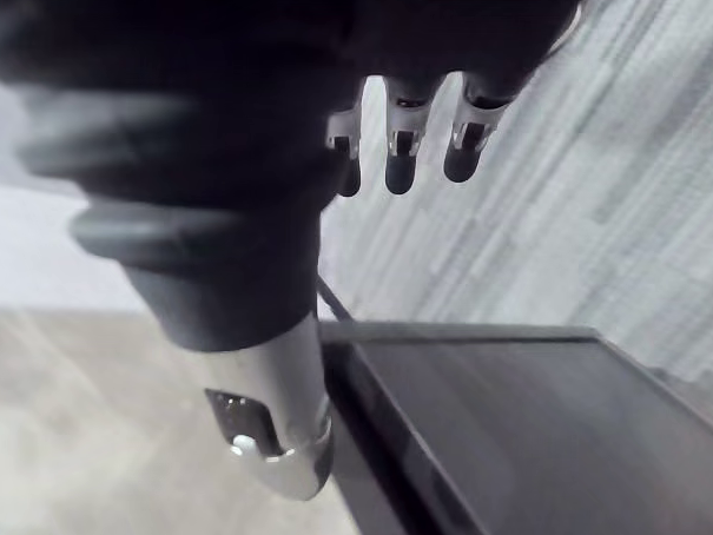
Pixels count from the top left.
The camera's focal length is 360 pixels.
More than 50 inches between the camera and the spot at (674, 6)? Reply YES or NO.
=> NO.
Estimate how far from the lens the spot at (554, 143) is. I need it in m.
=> 0.70 metres or so.
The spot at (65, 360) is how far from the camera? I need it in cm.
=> The camera is 74 centimetres from the spot at (65, 360).
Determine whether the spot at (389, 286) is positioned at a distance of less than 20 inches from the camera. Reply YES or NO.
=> NO.
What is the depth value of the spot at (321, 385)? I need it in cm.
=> It's 10 centimetres away.
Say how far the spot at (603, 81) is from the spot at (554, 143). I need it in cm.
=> Around 12 centimetres.
